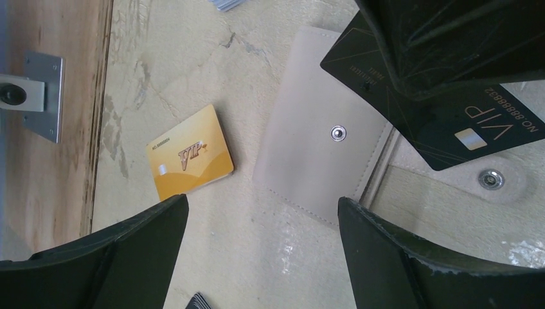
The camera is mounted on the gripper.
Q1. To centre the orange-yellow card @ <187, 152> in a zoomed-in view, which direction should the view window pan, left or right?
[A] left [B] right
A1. A

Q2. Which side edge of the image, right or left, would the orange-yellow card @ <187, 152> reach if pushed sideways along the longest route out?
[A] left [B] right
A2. B

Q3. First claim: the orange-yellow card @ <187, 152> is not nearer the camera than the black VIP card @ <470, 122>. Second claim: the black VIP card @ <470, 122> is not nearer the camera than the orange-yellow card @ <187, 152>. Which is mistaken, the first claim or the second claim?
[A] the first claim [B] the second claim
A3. B

